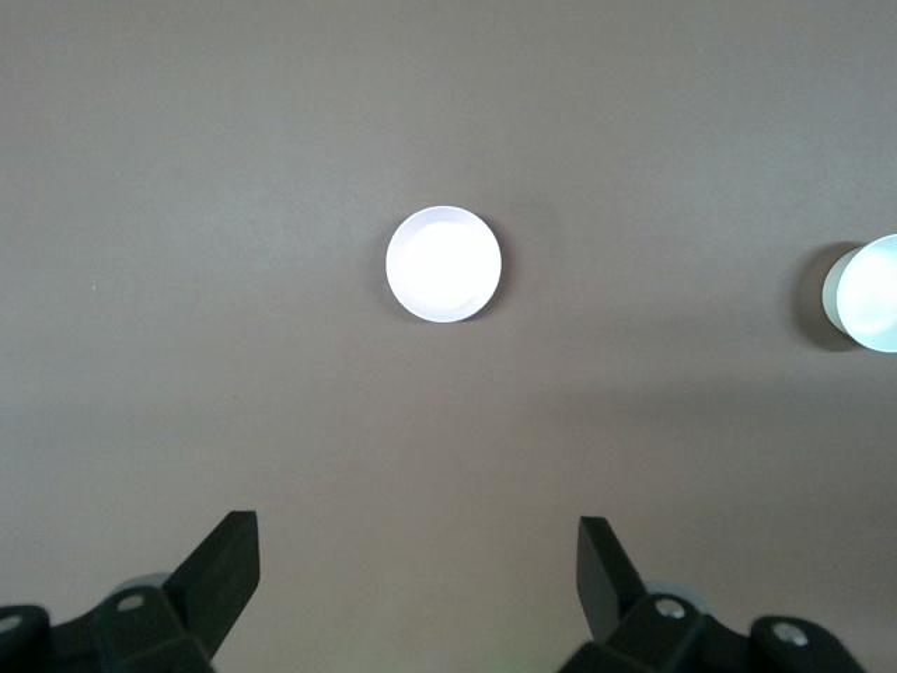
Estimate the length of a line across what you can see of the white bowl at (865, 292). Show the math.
True size: about 9.7 cm
Edges: (857, 247), (857, 344)
Size in pixels = 344 - 247 = 97 px
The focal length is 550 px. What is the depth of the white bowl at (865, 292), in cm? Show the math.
Depth = focal length * true size / size in pixels = 550 * 9.7 / 97 = 55.0 cm
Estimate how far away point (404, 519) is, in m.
0.648
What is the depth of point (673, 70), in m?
0.563
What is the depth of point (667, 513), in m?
0.625
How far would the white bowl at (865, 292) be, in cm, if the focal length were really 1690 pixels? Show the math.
Depth = focal length * true size / size in pixels = 1690 * 9.7 / 97 = 169.0 cm
